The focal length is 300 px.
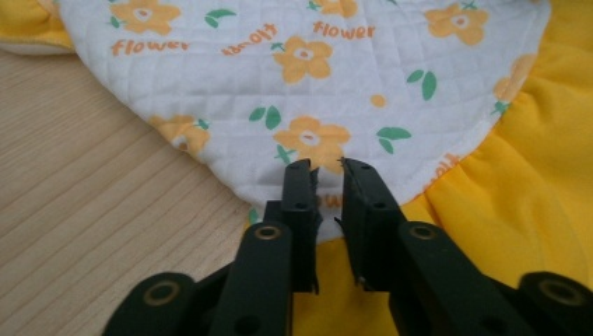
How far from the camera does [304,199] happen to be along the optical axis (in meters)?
0.08

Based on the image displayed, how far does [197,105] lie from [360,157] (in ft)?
0.22

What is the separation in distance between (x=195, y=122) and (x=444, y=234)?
98 mm

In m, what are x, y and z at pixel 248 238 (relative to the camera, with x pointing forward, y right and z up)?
(0.067, -0.011, -0.016)

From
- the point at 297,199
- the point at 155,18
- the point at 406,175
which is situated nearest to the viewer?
the point at 297,199

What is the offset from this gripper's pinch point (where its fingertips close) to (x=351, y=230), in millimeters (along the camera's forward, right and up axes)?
(-29, 6, -10)

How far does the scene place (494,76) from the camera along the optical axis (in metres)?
0.13

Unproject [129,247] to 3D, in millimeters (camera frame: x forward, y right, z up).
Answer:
(112, -62, -29)

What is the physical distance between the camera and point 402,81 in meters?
0.14

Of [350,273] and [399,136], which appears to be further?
[399,136]

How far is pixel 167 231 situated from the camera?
0.12m

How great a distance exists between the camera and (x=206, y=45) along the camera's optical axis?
0.14 m

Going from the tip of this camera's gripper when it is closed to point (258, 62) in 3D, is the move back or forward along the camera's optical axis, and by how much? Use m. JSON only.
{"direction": "forward", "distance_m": 0.021}

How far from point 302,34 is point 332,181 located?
0.08 metres

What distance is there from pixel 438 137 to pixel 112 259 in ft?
0.45

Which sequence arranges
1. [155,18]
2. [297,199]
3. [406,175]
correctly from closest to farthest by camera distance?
[297,199], [406,175], [155,18]

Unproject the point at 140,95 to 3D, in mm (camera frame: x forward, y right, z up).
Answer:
(124, -64, 30)

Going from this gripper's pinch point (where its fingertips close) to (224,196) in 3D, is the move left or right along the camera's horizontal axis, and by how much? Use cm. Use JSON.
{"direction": "left", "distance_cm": 3.8}

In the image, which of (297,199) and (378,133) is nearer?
(297,199)

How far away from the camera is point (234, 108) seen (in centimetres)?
12.6

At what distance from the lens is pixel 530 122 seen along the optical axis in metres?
0.12

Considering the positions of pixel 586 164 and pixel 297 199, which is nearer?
pixel 297 199

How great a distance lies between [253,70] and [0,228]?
0.378 ft

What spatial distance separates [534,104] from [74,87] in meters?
0.21

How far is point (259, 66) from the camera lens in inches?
5.27

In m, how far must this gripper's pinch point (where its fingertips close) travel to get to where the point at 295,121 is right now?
0.03

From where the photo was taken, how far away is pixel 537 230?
11.0cm
